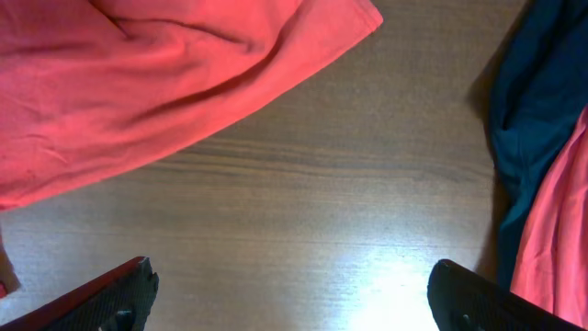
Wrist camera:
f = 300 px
<question>If the navy cloth near <539, 90> were shoved to the right across the picture, would it head toward the middle or the edge?
a: the edge
b: the middle</question>
<answer>a</answer>
<question>The navy cloth near <539, 90> gets reached by a sideways scan starting at the image centre if the scan goes which way, left or right?
a: right
b: left</question>
<answer>a</answer>
<question>Once the photo is flipped top to bottom, which side of the frame holds the orange-red cloth near <131, 74>, left or right?
a: left
b: right</question>
<answer>a</answer>
